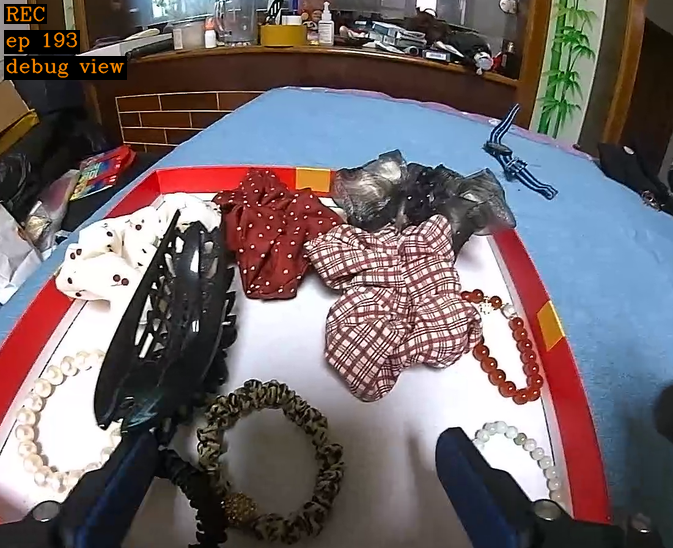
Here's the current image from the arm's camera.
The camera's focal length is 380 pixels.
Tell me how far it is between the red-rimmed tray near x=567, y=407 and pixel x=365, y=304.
about 108 millimetres

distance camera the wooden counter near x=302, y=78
about 782 millimetres

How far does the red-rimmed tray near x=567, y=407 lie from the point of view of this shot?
about 144 millimetres

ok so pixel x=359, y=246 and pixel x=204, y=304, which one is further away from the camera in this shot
pixel x=359, y=246

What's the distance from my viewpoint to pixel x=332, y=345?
about 152 millimetres

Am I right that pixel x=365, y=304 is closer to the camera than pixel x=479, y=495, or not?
no

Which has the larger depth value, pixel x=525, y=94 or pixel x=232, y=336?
pixel x=525, y=94

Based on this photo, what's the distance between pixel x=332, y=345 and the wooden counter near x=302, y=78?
about 797 millimetres

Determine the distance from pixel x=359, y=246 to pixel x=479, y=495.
about 128 millimetres

